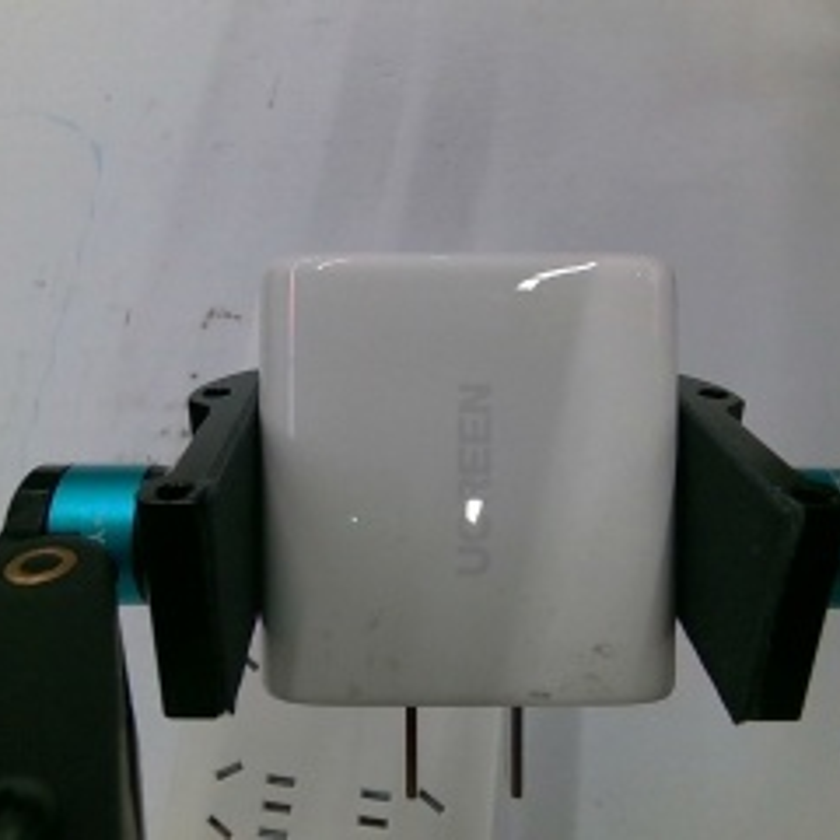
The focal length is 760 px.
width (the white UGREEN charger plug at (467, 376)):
0.040 m
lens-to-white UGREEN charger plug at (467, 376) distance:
0.074 m
